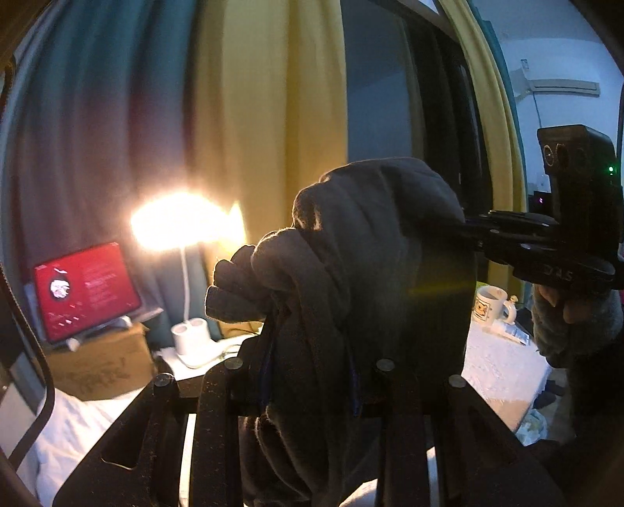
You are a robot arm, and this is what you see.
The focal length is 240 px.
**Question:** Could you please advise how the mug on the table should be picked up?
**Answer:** Keep it upright and grip it gently.

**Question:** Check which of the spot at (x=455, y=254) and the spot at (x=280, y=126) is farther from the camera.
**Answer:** The spot at (x=280, y=126)

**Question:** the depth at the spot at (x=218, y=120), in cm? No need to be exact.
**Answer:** Approx. 39 centimetres

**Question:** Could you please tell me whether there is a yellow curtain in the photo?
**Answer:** Yes, there is.

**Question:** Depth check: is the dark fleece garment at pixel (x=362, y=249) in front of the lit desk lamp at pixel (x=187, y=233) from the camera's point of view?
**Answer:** Yes

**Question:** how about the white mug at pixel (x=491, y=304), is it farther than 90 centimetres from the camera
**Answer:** No

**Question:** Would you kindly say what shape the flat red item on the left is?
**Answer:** Rectangular.

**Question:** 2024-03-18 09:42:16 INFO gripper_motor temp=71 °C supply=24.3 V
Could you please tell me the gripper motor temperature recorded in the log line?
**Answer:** 71 °C

